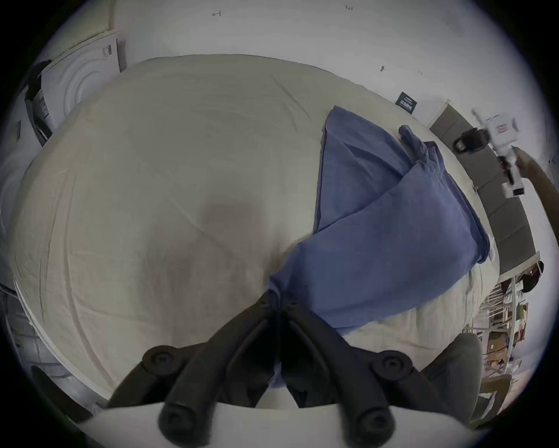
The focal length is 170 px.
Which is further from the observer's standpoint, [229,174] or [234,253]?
[229,174]

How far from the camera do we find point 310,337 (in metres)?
0.064

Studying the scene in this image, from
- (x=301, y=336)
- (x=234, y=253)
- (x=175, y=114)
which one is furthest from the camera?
(x=175, y=114)

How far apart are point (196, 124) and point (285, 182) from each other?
0.463 feet

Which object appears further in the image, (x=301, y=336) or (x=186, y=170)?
(x=186, y=170)

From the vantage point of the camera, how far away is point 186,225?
0.121 meters

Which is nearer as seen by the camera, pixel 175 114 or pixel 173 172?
pixel 173 172

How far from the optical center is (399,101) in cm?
72.2

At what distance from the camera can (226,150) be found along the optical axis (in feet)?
0.521

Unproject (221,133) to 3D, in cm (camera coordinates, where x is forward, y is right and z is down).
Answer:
(16.9, -6.9, -10.8)

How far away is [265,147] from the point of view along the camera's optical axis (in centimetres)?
17.3

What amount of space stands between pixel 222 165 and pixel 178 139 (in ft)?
0.242

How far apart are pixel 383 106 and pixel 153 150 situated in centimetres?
81.2

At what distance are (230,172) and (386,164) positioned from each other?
238 mm

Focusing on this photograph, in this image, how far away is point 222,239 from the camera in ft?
0.402

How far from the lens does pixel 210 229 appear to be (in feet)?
0.405

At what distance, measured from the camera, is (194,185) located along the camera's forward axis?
0.440ft

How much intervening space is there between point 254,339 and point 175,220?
10.9cm

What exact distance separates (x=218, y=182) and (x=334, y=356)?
0.494 feet

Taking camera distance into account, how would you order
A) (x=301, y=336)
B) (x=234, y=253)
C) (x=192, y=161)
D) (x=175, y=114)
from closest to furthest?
(x=301, y=336) < (x=234, y=253) < (x=192, y=161) < (x=175, y=114)

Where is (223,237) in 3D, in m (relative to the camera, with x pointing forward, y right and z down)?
(0.124, -0.044, 0.010)

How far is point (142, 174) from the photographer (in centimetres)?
12.5

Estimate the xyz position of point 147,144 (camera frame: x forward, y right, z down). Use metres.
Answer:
(0.141, -0.159, -0.096)
